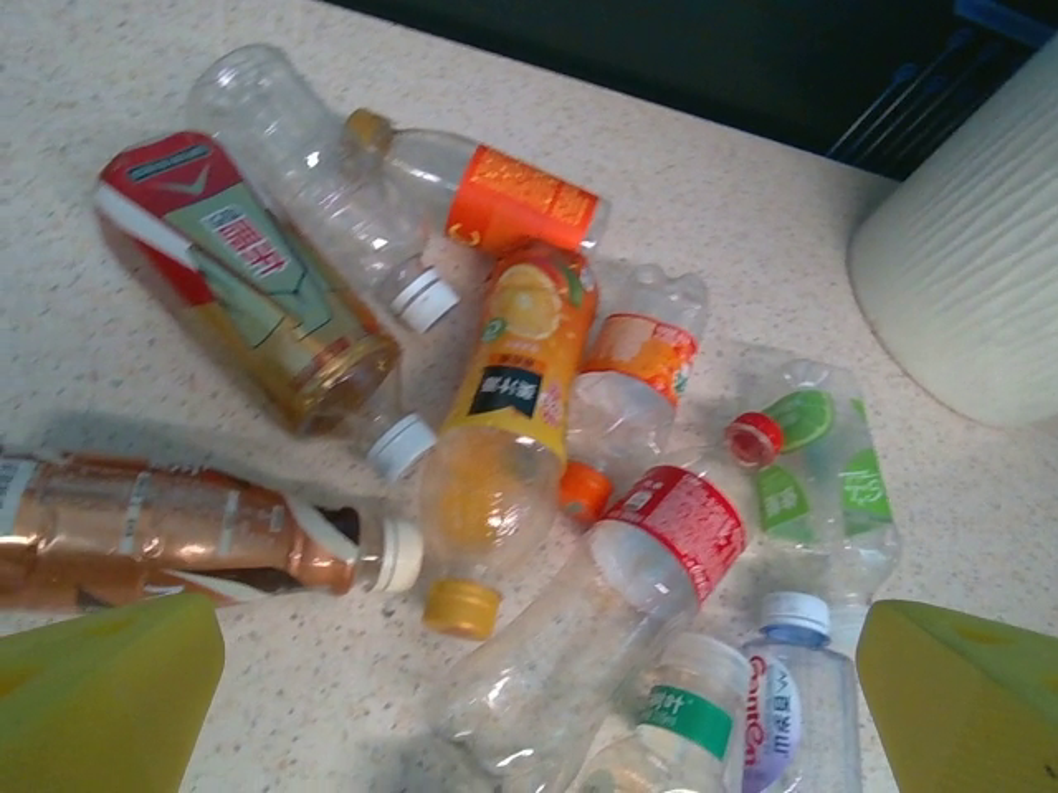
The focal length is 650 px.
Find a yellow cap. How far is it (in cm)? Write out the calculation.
Position in the image: (460, 607)
Endpoints: (427, 600), (494, 616)
Span in the image = sqrt((494 - 427)^2 + (616 - 600)^2) = 69 px
True span ≈ 2.9 cm
Depth = focal length * true span / span in the image = 650 * 2.9 / 69 = 27.3 cm
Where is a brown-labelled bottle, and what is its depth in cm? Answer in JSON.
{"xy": [96, 529], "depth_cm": 21.1}
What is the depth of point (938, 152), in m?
0.49
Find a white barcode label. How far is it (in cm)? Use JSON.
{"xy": [17, 471], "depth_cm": 20.6}
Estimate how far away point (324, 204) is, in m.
0.31
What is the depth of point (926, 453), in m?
0.47
